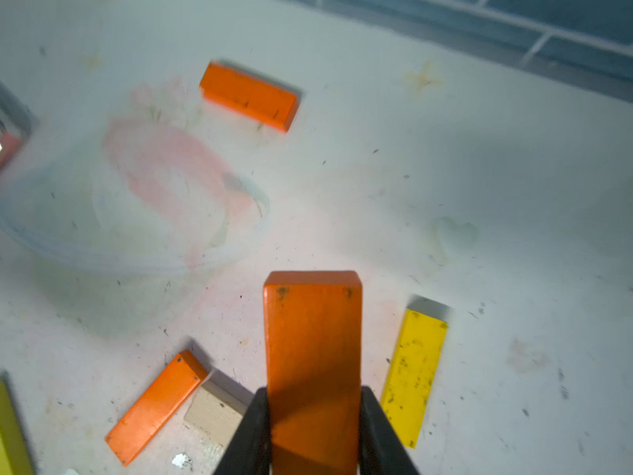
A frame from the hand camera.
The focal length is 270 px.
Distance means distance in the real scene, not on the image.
The spot at <493, 114> and the spot at <259, 72> are 22 centimetres apart.
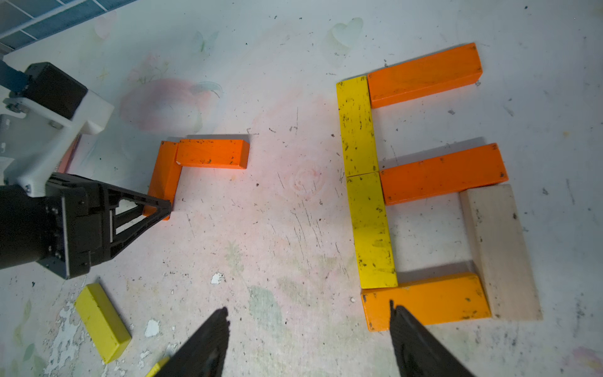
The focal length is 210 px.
The spot at <415, 119> and the spot at <396, 109> are 2 centimetres apart.
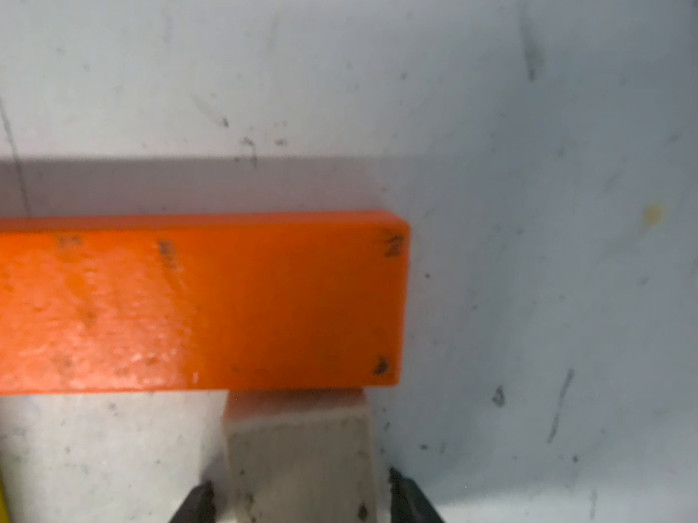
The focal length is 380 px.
The spot at <256, 416> and the spot at <485, 170> are 6 centimetres apart.
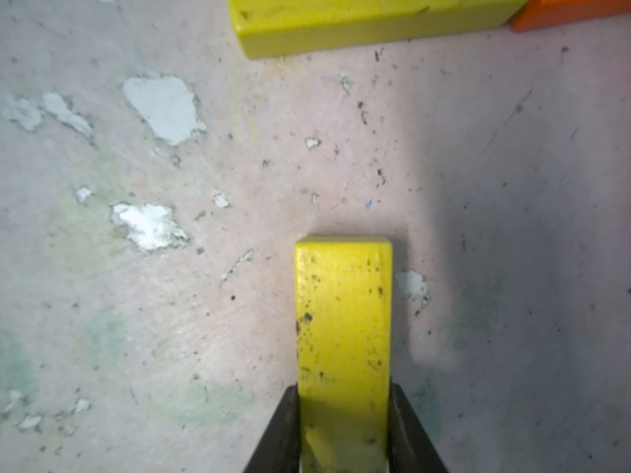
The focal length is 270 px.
The spot at <336, 445> and the spot at <510, 95> are 13 centimetres apart.
